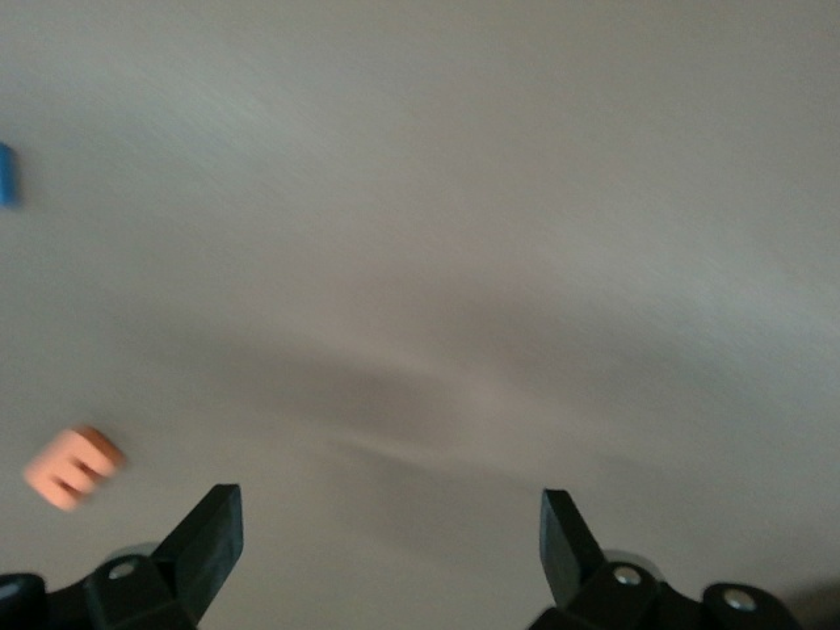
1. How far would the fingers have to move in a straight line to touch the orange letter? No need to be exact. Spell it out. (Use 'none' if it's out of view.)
fourteen centimetres
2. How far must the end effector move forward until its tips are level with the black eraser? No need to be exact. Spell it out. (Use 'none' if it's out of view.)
none
